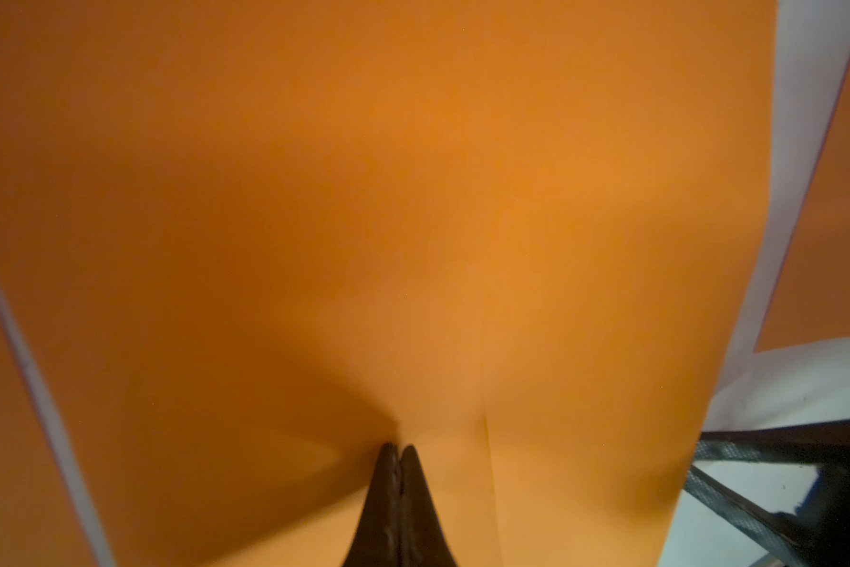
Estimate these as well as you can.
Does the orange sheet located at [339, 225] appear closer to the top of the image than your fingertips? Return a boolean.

True

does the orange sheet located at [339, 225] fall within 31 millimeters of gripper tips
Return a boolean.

False

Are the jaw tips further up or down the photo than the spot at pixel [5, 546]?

Up

